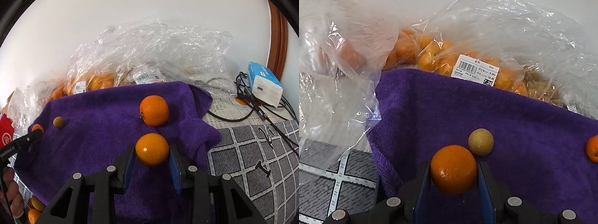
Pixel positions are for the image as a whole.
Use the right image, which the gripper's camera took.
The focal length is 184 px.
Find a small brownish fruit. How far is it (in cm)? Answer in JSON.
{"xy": [481, 141], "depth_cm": 15.9}
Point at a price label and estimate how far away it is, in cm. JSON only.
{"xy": [476, 69], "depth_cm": 23.8}
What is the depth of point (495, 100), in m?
0.20
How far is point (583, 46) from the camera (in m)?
0.28
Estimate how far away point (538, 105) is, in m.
0.21
